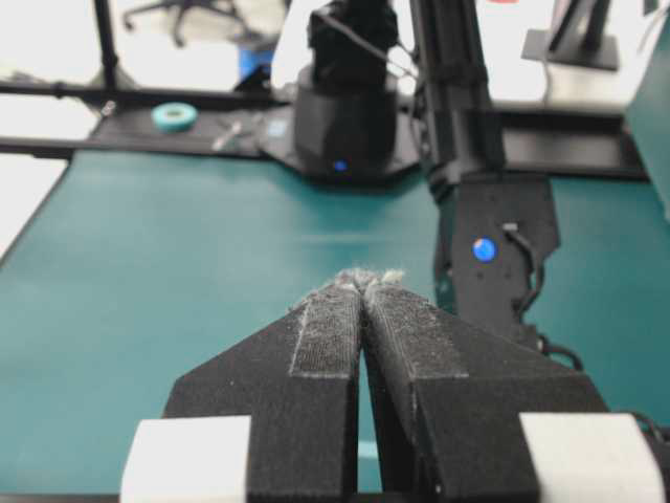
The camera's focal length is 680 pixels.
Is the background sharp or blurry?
Somewhat blurry
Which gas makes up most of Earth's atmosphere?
Nitrogen
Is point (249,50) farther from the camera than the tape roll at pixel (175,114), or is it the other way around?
point (249,50)
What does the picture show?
Dark gripper fingers with worn tips point over a green work surface, with a black robot arm standing at the far edge.
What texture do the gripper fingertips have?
They have fine ridges and look frayed and worn at the ends.
